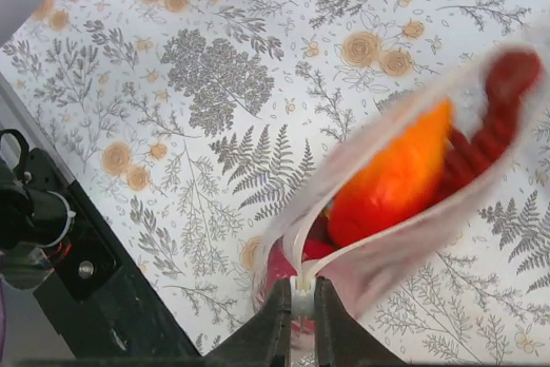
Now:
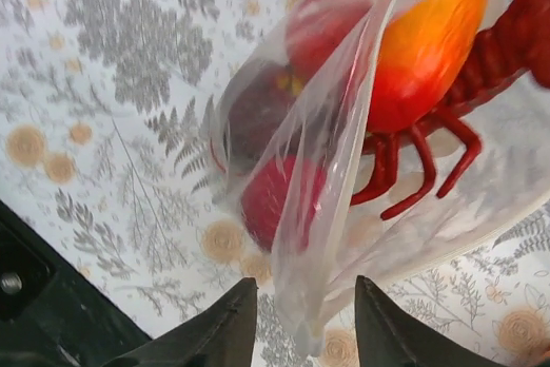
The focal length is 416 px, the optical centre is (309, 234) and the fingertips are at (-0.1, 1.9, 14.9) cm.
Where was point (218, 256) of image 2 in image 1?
[253, 268]
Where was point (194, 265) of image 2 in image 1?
[232, 273]
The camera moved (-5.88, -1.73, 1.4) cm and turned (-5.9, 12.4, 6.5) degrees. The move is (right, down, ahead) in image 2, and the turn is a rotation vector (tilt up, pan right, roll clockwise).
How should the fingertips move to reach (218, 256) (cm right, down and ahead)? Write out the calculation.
Same point in image 1: (253, 268)
Lens distortion: small
With the camera's turn undone = (253, 268) rotated by (5.9, -12.4, -6.5) degrees = (160, 237)
Parallax in x = 160 − 218 = -58 px
Pixels from centre = 160 − 309 = -149 px
Depth = (focal length × move right − pixels from centre × move ahead) ÷ parallax = (416 × (-5.88) − (-149) × 1.4) ÷ (-58) = (-2446.08 − (-208.6)) ÷ (-58) = -2237.48 ÷ (-58) = 38.6 cm
Right of the camera = (x − centre x) × depth ÷ focal length = (218 − 309) × 38.6 ÷ 416 = -8.4 cm
Down from the camera = (y − centre y) × depth ÷ focal length = (256 − 234) × 38.6 ÷ 416 = 2.0 cm
Offset = (right, down, depth) − fingertips = (-8.4, 2.0, 38.6) − (-0.1, 1.9, 14.9) = (-8.3, 0.1, 23.7) cm
Would the fingertips close on that exact spot? no
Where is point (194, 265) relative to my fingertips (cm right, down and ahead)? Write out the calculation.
Same point in image 1: (232, 273)
Lens distortion: small
With the camera's turn undone = (232, 273) rotated by (5.9, -12.4, -6.5) degrees = (137, 245)
Parallax in x = 137 − 194 = -57 px
Pixels from centre = 137 − 309 = -172 px
Depth = (focal length × move right − pixels from centre × move ahead) ÷ parallax = (416 × (-5.88) − (-172) × 1.4) ÷ (-57) = (-2446.08 − (-240.8)) ÷ (-57) = -2205.28 ÷ (-57) = 38.7 cm
Right of the camera = (x − centre x) × depth ÷ focal length = (194 − 309) × 38.7 ÷ 416 = -10.7 cm
Down from the camera = (y − centre y) × depth ÷ focal length = (265 − 234) × 38.7 ÷ 416 = 2.9 cm
Offset = (right, down, depth) − fingertips = (-10.7, 2.9, 38.7) − (-0.1, 1.9, 14.9) = (-10.6, 1.0, 23.8) cm
Would the fingertips close on that exact spot? no
